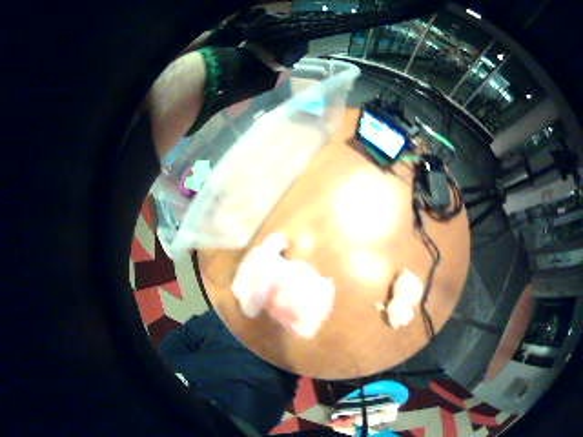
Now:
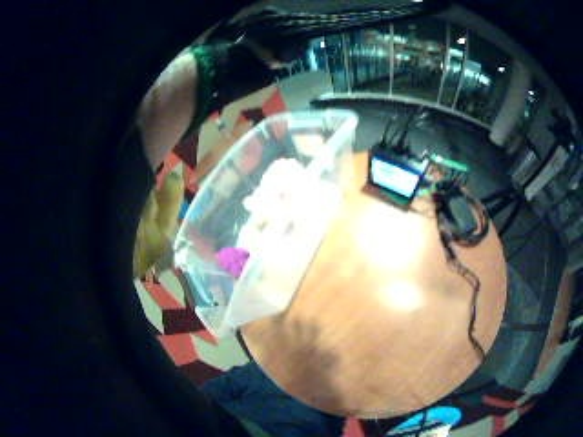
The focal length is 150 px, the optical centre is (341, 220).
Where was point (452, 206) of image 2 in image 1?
[431, 179]
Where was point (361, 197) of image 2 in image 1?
[344, 148]
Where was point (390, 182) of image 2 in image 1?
[376, 139]
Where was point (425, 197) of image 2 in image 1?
[407, 164]
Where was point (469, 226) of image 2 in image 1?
[442, 201]
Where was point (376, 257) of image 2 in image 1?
[344, 207]
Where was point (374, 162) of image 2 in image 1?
[364, 116]
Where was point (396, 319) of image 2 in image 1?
[353, 274]
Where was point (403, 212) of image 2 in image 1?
[382, 171]
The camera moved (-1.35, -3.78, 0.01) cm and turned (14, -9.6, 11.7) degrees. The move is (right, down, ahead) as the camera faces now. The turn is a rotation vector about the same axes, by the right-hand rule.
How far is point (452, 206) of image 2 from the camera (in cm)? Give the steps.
Match in image 1: (431, 179)
Lens distortion: too large to triangulate
Estimated depth: about 27.4 cm
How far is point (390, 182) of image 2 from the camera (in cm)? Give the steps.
Match in image 1: (376, 139)
Lens distortion: too large to triangulate
Estimated depth: about 33.2 cm
